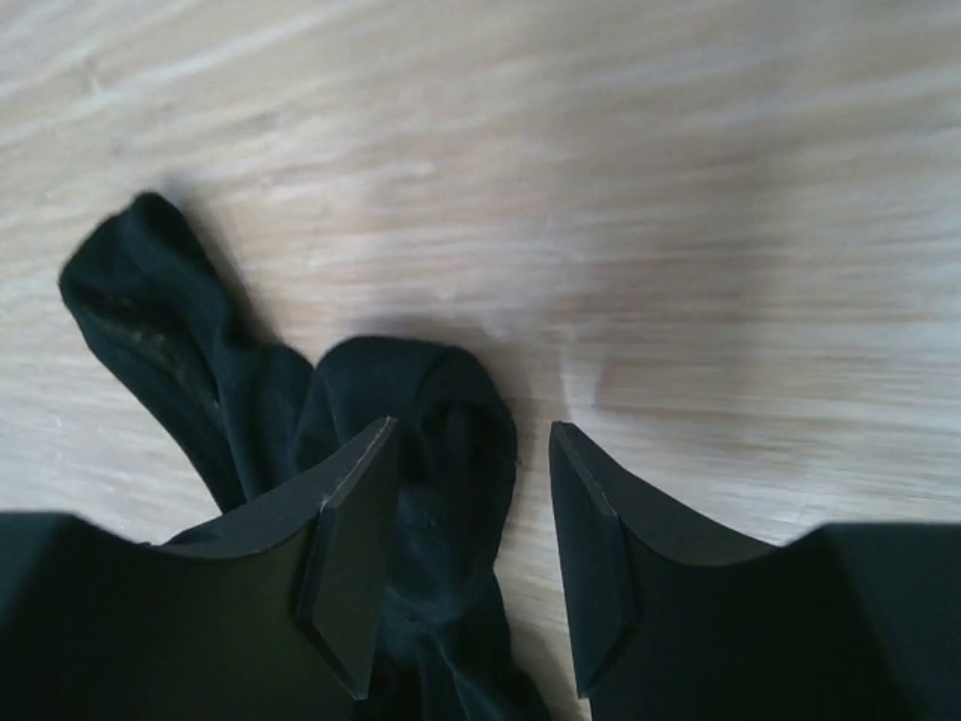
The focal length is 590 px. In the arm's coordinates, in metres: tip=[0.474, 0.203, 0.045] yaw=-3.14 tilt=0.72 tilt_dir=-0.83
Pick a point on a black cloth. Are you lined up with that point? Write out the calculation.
Black cloth: at (256, 416)
Spot straight below the gripper: (512, 399)
Offset right in the picture ≈ -0.102 m
Offset up in the picture ≈ -0.028 m
Picture right, in the arm's axes = (cos(yaw), sin(yaw)) = (cos(-3.14), sin(-3.14)) = (-1.000, -0.002)
Picture up, in the arm's axes = (-sin(yaw), cos(yaw)) = (0.002, -1.000)
Move = offset right · picture right + offset up · picture up = -0.102 · (-1.000, -0.002) + (-0.028) · (0.002, -1.000) = (0.102, 0.028) m
Target = tip + move = (0.474, 0.203) + (0.102, 0.028) = (0.576, 0.231) m
Distance to move = √(0.102² + 0.028²) = 0.106 m
Lined up (within 0.02 m)? 0.106 ≥ 0.02, so no
